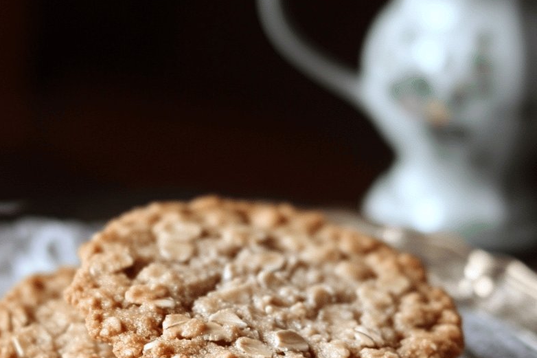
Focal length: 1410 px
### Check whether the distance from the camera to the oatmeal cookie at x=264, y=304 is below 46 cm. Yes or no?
Yes

